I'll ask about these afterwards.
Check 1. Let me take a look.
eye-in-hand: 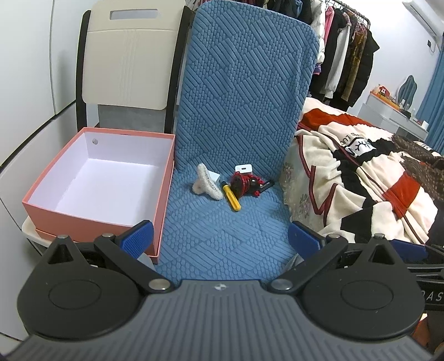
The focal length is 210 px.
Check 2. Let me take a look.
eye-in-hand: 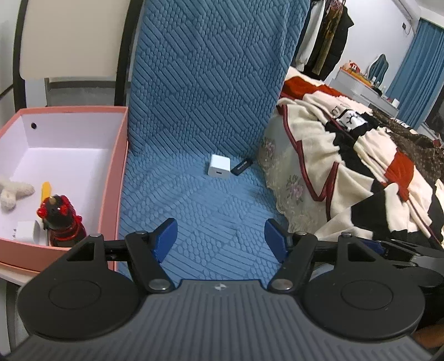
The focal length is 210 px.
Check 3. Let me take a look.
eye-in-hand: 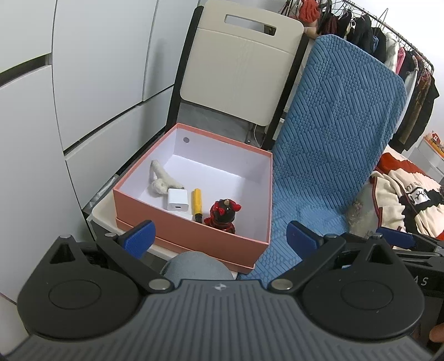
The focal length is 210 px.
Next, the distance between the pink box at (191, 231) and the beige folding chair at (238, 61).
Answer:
About 47.6 centimeters.
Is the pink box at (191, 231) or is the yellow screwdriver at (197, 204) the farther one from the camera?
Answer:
The yellow screwdriver.
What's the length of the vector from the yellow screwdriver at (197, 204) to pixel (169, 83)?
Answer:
About 57.1 centimeters.
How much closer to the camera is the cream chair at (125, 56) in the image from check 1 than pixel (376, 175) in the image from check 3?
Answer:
11.6 centimeters.
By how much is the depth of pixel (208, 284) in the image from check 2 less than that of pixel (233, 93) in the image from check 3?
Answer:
53.1 centimeters.
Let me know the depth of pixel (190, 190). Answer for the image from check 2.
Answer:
About 45.8 centimeters.
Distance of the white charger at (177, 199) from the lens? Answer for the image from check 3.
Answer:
About 50.6 centimeters.
